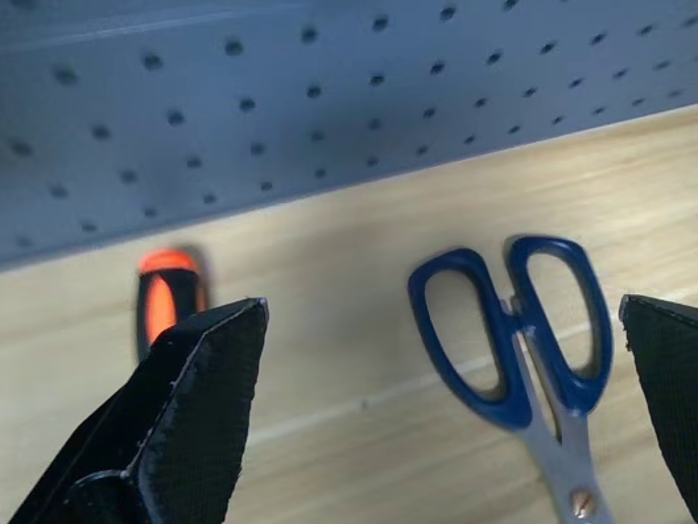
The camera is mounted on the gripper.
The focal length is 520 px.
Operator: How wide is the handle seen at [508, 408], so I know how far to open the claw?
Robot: My estimate is 3.9 cm.
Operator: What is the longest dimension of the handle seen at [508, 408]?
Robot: My estimate is 7.7 cm.
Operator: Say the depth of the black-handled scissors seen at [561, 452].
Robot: About 19.4 cm.
